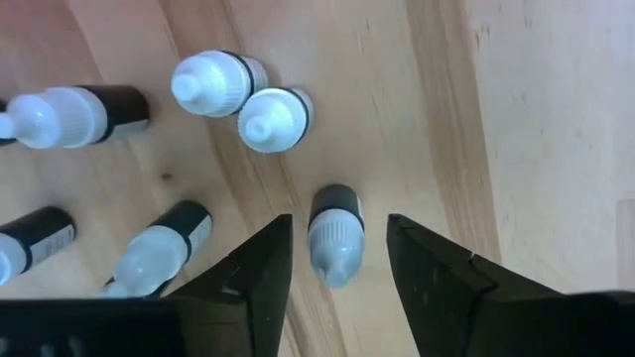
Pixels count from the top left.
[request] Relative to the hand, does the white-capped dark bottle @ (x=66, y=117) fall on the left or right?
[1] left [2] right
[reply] [1] left
